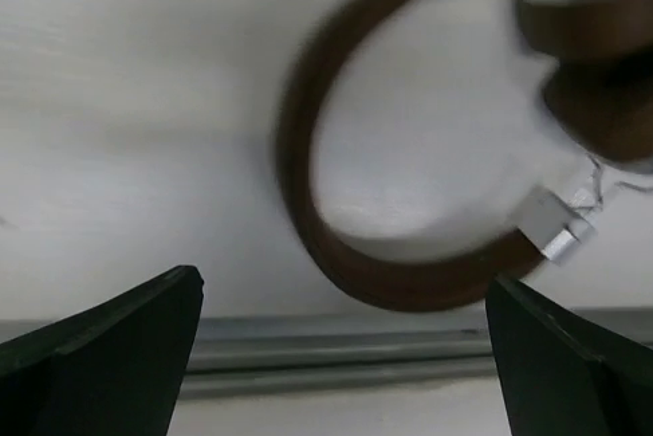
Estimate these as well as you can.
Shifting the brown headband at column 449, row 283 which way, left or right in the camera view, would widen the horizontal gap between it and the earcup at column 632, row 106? Left
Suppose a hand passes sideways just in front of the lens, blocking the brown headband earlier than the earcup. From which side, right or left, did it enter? Left
